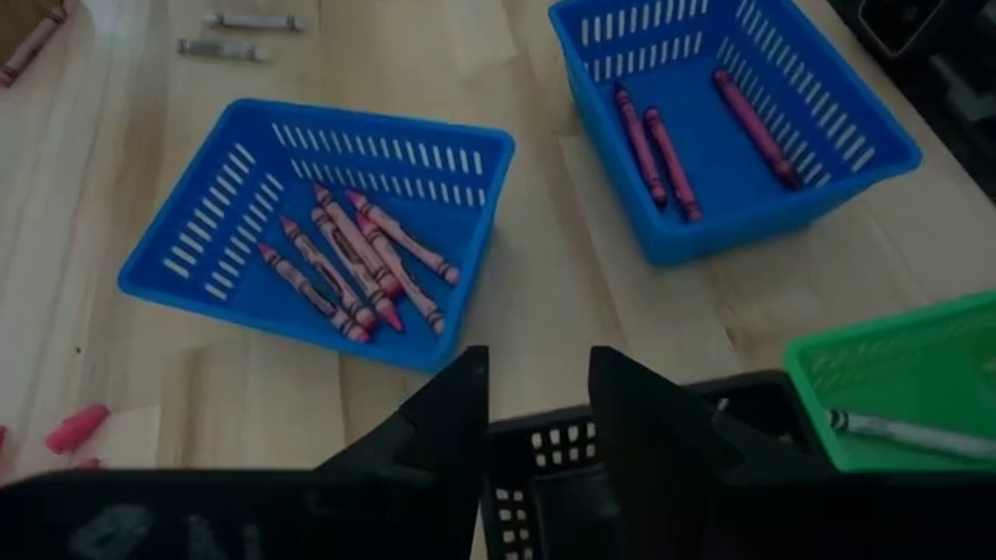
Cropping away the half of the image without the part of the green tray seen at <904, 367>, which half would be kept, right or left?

Right.

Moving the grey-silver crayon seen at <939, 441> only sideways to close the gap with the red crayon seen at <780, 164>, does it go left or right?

Left.

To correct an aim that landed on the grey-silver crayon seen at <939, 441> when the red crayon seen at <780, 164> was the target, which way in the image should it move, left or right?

Left.

